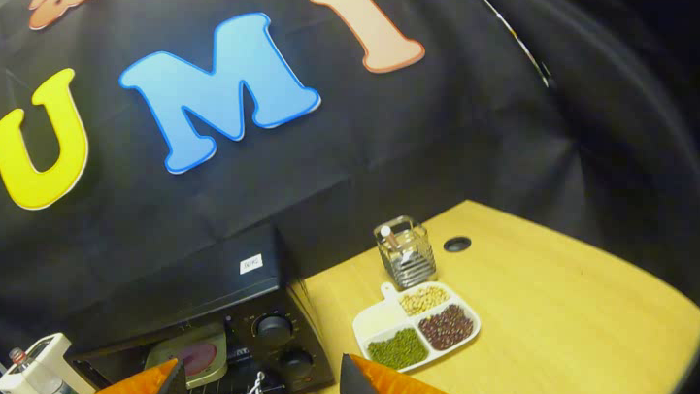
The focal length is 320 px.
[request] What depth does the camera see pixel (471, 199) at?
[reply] approximately 66.9 cm
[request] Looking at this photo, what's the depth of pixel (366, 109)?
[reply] approximately 56.9 cm
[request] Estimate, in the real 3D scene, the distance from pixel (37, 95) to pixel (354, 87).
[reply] approximately 66.6 cm
